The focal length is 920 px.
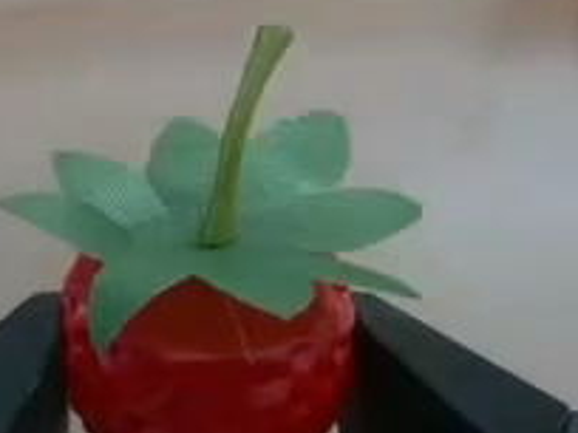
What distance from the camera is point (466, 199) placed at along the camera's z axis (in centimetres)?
16.0

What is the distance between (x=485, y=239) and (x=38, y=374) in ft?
0.321

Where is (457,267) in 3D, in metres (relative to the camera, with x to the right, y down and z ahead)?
(0.027, 0.008, 0.160)

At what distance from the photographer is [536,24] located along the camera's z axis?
0.162 meters

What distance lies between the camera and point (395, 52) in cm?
15.7

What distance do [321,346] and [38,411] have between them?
0.028m

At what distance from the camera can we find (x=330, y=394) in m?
0.093

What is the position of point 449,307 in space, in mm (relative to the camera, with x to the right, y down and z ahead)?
(26, 15, 160)

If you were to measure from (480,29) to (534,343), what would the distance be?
53 millimetres

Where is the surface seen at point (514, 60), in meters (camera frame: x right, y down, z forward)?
(0.037, -0.026, 0.161)

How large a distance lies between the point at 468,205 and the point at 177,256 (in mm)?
77

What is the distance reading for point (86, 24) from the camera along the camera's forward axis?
5.75 inches

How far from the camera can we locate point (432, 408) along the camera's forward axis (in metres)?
0.082

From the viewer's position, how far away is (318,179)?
4.51 inches

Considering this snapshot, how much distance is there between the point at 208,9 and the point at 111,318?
7.7 centimetres

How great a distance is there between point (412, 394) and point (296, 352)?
11 millimetres

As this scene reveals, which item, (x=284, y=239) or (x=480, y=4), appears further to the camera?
(x=480, y=4)

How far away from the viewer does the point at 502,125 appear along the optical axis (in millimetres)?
161

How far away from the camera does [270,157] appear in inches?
4.40
